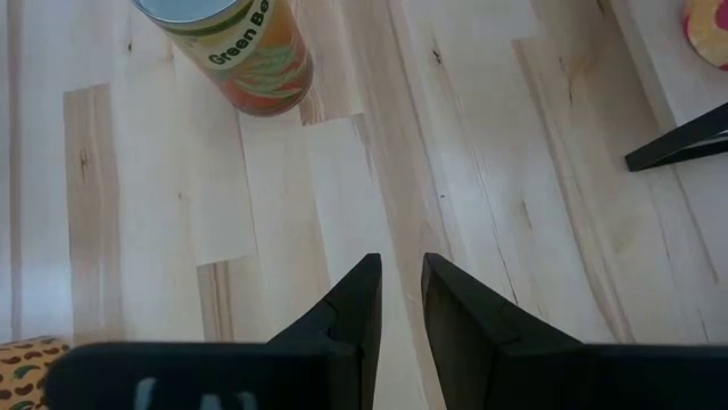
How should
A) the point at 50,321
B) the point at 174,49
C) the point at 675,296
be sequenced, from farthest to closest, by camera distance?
1. the point at 174,49
2. the point at 50,321
3. the point at 675,296

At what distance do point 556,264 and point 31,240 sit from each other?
1.157 ft

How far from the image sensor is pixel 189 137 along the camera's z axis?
0.857ft

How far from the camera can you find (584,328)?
216 mm

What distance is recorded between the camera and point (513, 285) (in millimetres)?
224

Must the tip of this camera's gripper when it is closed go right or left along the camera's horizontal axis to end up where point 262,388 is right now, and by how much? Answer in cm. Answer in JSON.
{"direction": "left", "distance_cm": 2.1}

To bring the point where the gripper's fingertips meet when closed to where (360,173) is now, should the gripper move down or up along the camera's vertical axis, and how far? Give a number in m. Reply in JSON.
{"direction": "up", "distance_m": 0.042}

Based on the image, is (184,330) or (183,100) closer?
(184,330)

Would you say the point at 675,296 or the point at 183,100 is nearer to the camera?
the point at 675,296

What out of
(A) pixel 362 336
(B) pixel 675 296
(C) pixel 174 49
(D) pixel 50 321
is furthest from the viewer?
(C) pixel 174 49

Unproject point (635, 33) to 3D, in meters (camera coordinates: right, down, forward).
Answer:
(0.148, -0.097, 0.204)

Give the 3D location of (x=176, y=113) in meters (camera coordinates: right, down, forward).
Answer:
(-0.139, -0.069, 0.265)

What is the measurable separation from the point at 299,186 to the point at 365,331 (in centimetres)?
19.3

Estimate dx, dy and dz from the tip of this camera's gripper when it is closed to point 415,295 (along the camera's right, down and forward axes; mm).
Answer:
(18, 35, 119)

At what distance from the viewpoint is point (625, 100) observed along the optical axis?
23.9cm

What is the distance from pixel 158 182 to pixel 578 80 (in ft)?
0.966

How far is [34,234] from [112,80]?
0.403 feet

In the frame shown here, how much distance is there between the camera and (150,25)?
0.282 m

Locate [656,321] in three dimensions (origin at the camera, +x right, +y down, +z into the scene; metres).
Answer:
(0.168, 0.066, 0.214)

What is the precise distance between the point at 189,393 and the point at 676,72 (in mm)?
257

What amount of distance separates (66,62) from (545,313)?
0.386m

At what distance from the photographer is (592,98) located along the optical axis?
0.241 meters

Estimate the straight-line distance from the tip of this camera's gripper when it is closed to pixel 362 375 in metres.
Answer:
0.054

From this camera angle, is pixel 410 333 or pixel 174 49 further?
pixel 174 49

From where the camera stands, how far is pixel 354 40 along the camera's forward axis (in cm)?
26.5

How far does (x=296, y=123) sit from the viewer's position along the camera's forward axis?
25.6cm

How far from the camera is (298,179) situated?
0.249 metres
